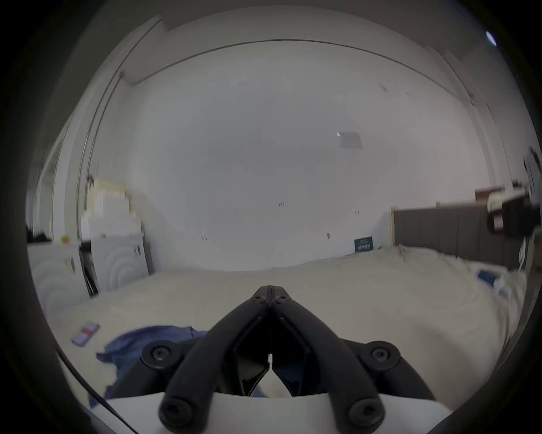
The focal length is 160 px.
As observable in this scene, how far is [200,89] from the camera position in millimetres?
1238

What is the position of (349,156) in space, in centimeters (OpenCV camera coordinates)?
(65.9, -51.7, 118.3)

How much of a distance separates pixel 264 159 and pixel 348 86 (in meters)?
1.253

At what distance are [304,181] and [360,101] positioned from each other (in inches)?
43.49

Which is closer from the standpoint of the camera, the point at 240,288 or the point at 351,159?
the point at 240,288

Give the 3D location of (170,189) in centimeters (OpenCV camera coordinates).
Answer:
(-91.3, -25.0, 124.4)

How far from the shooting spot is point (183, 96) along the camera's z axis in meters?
1.248

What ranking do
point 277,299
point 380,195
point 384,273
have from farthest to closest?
1. point 380,195
2. point 384,273
3. point 277,299

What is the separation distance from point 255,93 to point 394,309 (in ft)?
5.898

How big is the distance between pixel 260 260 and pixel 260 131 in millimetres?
1049

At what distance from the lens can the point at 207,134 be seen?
4.028 ft

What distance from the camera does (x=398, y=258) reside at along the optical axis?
0.761m

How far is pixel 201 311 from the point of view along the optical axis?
551 millimetres

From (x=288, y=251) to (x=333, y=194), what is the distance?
567 mm

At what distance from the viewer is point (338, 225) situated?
1.182 m

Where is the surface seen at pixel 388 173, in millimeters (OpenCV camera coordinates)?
(1050, -392, 1160)

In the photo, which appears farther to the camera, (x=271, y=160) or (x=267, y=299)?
(x=271, y=160)

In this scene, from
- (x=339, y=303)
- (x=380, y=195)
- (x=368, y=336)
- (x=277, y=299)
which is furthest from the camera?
(x=380, y=195)

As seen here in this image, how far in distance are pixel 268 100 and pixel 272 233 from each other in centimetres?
118.9

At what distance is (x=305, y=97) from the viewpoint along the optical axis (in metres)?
1.195

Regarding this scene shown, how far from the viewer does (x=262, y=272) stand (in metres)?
1.045

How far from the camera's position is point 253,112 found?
1212 mm

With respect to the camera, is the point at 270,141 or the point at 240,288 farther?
the point at 270,141
